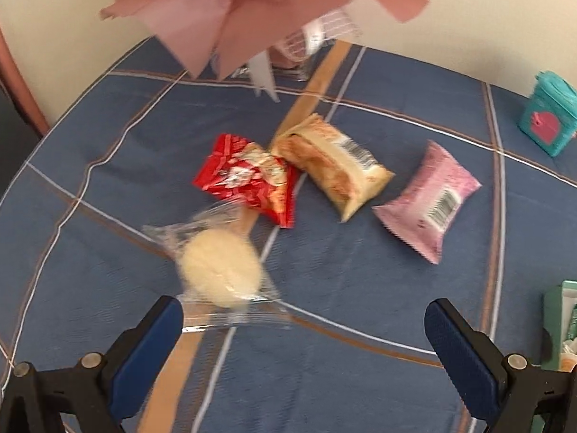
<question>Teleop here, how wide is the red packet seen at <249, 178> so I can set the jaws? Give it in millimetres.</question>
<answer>46 millimetres.</answer>
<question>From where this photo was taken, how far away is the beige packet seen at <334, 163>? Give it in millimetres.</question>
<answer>226 millimetres.</answer>
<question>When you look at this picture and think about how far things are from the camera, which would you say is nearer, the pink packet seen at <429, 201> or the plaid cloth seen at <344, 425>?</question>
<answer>The plaid cloth.</answer>
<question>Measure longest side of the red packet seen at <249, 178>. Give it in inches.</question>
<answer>3.1 inches.</answer>
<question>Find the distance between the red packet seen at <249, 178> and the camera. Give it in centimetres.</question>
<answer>22.3 centimetres.</answer>
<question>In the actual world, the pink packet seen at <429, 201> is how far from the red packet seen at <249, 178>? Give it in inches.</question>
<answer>5.6 inches.</answer>
